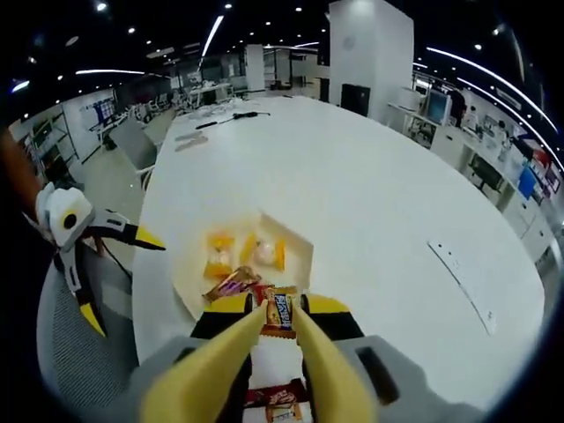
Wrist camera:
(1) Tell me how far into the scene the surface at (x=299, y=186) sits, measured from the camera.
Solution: 0.441 m.
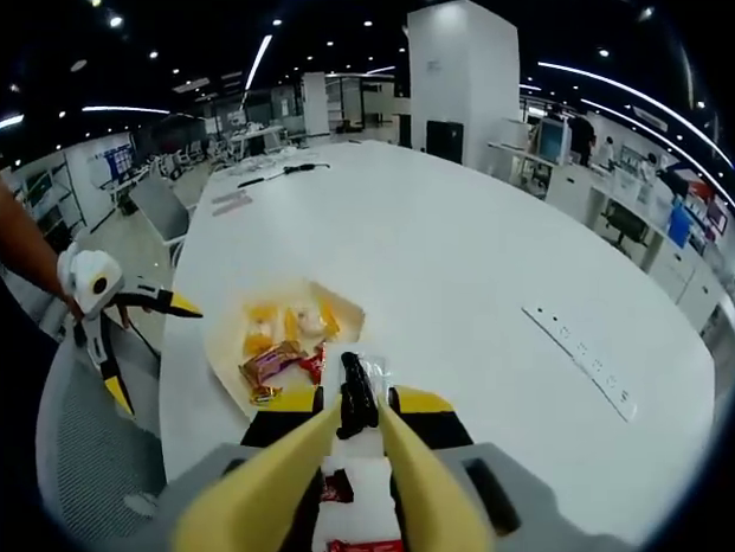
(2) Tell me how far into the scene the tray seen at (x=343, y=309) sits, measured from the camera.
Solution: 0.343 m.
